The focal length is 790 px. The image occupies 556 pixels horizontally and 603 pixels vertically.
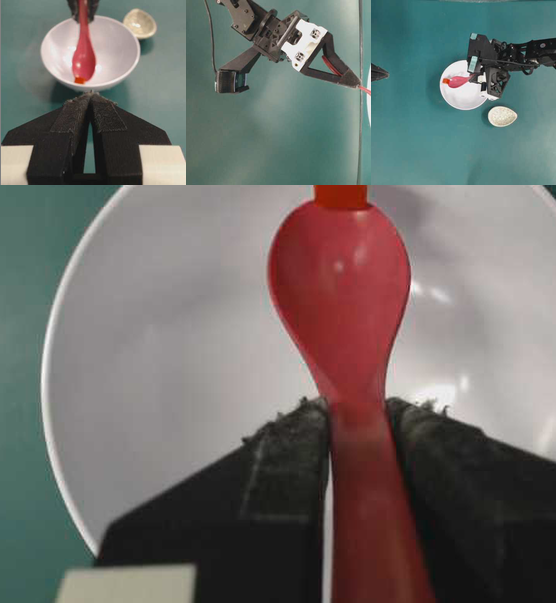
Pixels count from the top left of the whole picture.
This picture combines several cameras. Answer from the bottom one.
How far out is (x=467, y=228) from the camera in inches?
8.96

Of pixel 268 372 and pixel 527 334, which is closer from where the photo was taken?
pixel 527 334

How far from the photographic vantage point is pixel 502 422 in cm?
23.0

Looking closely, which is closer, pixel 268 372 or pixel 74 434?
pixel 74 434

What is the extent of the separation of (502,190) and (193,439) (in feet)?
0.39

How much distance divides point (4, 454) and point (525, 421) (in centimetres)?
17.8

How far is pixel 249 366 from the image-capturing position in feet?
0.85

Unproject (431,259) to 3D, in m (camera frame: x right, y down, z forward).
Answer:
(0.048, -0.042, 0.243)

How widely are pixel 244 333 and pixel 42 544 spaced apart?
0.10 metres

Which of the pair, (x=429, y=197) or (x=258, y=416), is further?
(x=258, y=416)

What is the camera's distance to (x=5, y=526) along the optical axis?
11.06 inches

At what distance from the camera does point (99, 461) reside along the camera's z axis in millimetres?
222

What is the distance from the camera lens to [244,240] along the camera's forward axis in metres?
0.25

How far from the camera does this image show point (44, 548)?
27.9 centimetres

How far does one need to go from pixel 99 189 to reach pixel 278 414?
106 mm

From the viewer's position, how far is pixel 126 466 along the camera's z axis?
0.23 m

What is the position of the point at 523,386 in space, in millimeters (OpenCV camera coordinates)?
(70, -2, 225)
